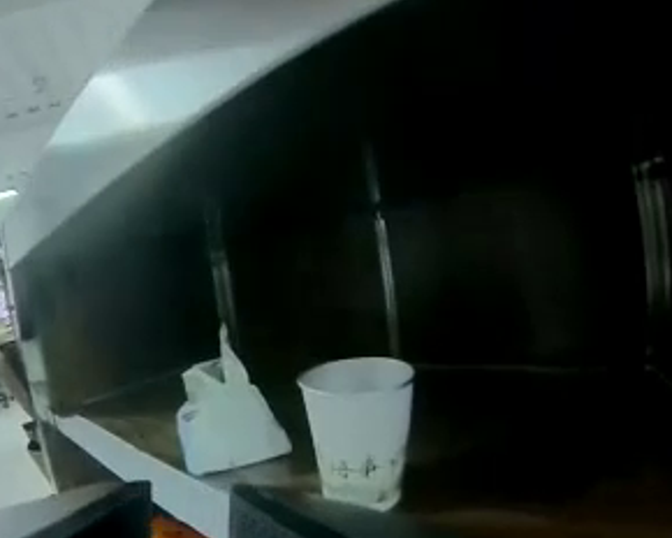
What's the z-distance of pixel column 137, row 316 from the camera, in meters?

It's roughly 0.527 meters from the lens.

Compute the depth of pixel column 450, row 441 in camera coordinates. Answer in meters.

Roughly 0.278 meters from the viewpoint.

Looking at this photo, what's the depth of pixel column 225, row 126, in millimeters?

The camera is 150 millimeters from pixel column 225, row 126.

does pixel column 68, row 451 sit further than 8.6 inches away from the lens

yes

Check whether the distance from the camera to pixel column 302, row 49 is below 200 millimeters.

yes

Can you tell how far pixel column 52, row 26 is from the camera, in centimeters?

Looks like 150.1 centimeters.

